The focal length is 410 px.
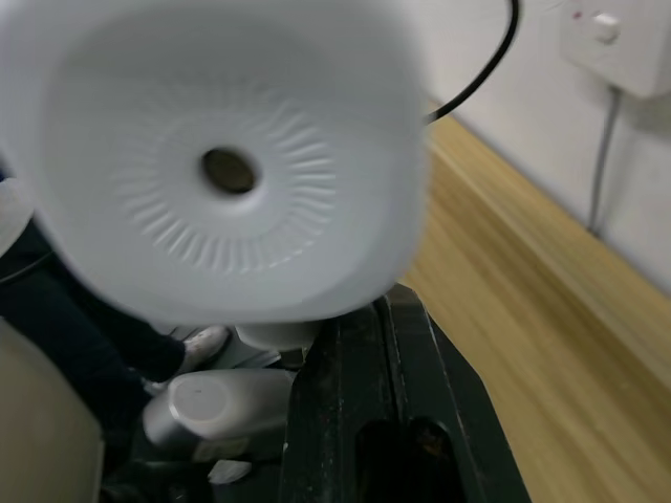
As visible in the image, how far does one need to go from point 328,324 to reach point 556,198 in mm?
443

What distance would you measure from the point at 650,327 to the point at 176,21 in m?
0.394

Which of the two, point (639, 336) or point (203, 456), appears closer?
point (639, 336)

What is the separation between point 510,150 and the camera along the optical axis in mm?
487

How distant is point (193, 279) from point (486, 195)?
451 mm

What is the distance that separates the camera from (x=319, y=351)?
7.0 cm

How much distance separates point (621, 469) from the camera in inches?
10.63

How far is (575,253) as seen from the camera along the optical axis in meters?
0.383

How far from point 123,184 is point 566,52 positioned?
32.2 centimetres

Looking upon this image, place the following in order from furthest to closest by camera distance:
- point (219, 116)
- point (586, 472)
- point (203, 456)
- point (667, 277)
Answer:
point (203, 456) → point (667, 277) → point (586, 472) → point (219, 116)

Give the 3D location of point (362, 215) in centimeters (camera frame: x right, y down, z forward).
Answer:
(0.4, -0.5, 6.1)

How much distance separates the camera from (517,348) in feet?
1.118

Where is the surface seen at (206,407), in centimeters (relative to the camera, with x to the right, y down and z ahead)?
(-13.5, 16.5, 43.4)

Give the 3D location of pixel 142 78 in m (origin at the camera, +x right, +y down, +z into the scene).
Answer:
(-0.027, -0.024, 0.057)

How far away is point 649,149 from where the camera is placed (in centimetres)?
29.2

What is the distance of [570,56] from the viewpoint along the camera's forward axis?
0.924 feet

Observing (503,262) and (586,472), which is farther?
(503,262)

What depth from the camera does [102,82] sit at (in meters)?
0.057

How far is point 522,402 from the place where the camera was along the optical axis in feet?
1.023

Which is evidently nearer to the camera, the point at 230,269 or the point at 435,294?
the point at 230,269

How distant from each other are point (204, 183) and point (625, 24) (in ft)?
0.909

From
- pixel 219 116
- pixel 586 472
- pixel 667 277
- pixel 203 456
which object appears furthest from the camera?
pixel 203 456

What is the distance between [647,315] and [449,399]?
35.9cm
